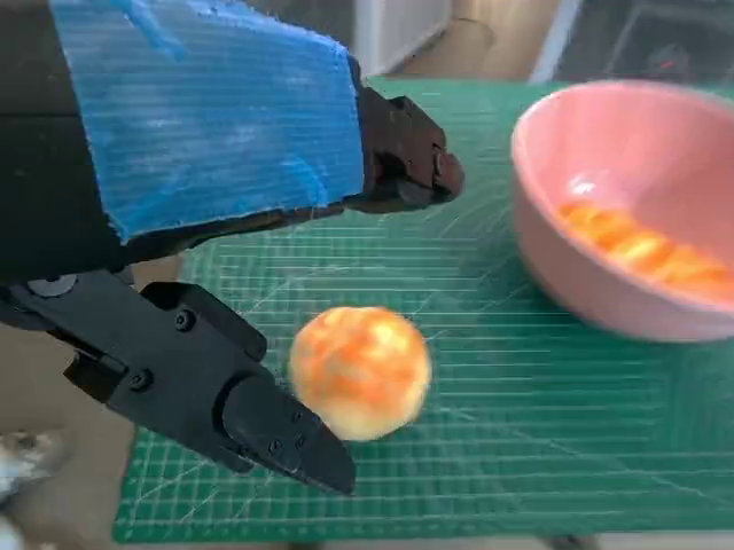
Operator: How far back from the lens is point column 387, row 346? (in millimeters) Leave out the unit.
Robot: 230
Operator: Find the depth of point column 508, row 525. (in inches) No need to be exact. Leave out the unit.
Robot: 9
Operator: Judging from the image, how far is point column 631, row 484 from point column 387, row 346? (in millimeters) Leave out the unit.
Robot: 155
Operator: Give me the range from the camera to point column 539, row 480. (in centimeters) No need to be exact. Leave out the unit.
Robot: 24
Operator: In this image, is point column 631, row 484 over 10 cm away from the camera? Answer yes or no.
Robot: yes
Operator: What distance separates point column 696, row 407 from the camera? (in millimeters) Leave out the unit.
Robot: 269
